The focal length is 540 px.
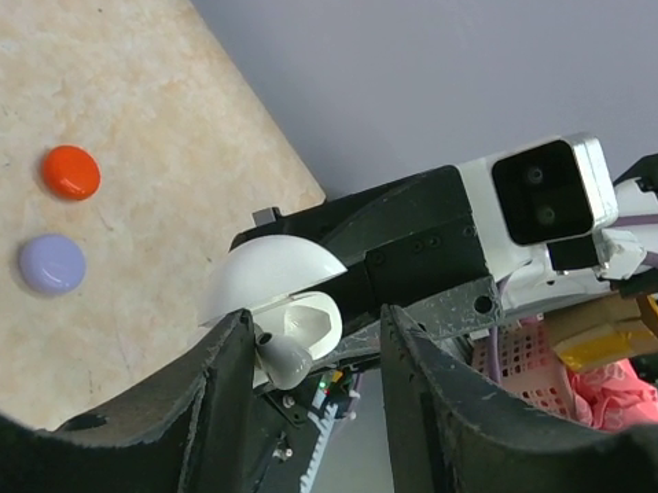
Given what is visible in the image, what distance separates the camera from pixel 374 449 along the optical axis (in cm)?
69.4

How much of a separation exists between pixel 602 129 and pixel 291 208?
0.425 meters

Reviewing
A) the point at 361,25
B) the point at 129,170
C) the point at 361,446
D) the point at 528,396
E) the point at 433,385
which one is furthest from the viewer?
the point at 528,396

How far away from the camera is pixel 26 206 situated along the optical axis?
0.426 m

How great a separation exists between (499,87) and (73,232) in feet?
1.822

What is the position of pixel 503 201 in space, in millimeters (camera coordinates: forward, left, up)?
(247, -80, 21)

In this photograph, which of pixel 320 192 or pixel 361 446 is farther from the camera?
pixel 320 192

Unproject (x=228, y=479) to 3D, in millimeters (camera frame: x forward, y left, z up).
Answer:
(100, 19, -44)

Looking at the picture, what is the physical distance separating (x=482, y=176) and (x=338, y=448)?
1.571 feet

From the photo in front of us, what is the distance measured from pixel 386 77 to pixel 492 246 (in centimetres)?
55.7

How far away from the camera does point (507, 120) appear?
739mm

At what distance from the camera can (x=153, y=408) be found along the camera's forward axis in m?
0.078

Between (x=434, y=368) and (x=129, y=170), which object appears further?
(x=129, y=170)

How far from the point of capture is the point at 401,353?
0.109 metres

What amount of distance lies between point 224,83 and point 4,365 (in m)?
0.463

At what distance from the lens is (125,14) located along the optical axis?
0.599 metres

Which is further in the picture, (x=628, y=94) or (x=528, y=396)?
(x=528, y=396)

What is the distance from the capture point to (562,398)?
0.884 m

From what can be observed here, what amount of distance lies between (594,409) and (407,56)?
630mm

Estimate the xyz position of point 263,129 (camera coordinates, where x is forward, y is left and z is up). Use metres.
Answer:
(0.747, 0.092, 0.163)

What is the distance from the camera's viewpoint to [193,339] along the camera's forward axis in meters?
0.505

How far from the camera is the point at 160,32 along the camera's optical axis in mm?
638

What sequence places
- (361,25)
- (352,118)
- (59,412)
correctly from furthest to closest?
(352,118) → (361,25) → (59,412)
